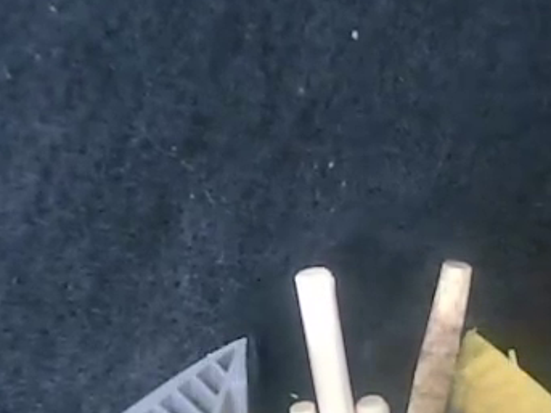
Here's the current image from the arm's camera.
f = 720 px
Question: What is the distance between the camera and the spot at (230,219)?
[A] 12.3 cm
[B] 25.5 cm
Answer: [A] 12.3 cm

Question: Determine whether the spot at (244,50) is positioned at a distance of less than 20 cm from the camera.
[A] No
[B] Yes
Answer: [B] Yes

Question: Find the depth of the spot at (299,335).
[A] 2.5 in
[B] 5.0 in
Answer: [B] 5.0 in

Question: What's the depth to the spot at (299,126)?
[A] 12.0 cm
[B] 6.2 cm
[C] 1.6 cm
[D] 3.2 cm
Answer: [A] 12.0 cm

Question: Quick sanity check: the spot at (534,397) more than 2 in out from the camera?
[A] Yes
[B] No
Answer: [A] Yes

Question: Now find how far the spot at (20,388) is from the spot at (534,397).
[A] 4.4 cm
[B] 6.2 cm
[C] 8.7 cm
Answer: [C] 8.7 cm

